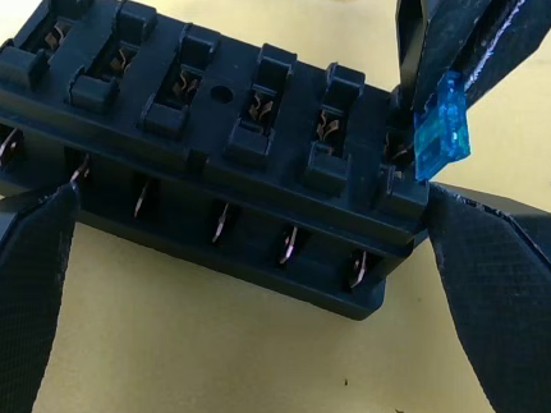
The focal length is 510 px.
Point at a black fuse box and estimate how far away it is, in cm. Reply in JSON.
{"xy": [237, 157], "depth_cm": 10.1}
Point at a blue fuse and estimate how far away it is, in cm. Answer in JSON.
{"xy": [441, 132], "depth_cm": 8.7}
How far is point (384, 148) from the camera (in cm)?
10.7
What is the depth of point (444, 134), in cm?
8.7
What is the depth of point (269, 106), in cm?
11.0
